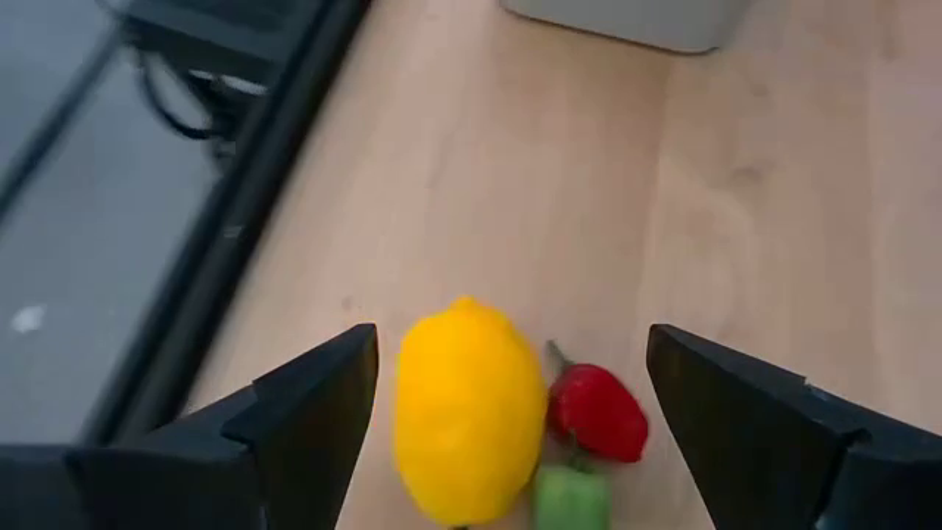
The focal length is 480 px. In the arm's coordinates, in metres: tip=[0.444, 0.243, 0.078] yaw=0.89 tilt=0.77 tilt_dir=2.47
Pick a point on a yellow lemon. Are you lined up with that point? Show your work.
Yellow lemon: at (468, 383)
Where the gripper would land if lowered straight down: (513, 376)
Offset right in the picture ≈ -0.012 m
Offset up in the picture ≈ -0.002 m
Picture right, in the arm's axes = (cos(yaw), sin(yaw)) = (cos(0.89), sin(0.89)) = (0.629, 0.777)
Picture up, in the arm's axes = (-sin(yaw), cos(yaw)) = (-0.777, 0.629)
Move = offset right · picture right + offset up · picture up = -0.012 · (0.629, 0.777) + (-0.002) · (-0.777, 0.629) = (-0.006, -0.011) m
New position = tip + move = (0.444, 0.243) + (-0.006, -0.011) = (0.438, 0.232) m
Distance to move = √((-0.006)² + (-0.011)²) = 0.013 m
Lined up (within 0.02 m)? 0.013 < 0.02, so yes
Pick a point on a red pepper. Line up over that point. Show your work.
Red pepper: at (596, 418)
Where the gripper would land if lowered straight down: (513, 376)
Offset right in the picture ≈ 0.028 m
Offset up in the picture ≈ -0.009 m
Picture right, in the arm's axes = (cos(yaw), sin(yaw)) = (cos(0.89), sin(0.89)) = (0.629, 0.777)
Picture up, in the arm's axes = (-sin(yaw), cos(yaw)) = (-0.777, 0.629)
Move = offset right · picture right + offset up · picture up = 0.028 · (0.629, 0.777) + (-0.009) · (-0.777, 0.629) = (0.025, 0.016) m
New position = tip + move = (0.444, 0.243) + (0.025, 0.016) = (0.469, 0.259) m
Distance to move = √(0.025² + 0.016²) = 0.030 m
Lined up to begin with (within 0.02 m)? 0.030 ≥ 0.02, so no
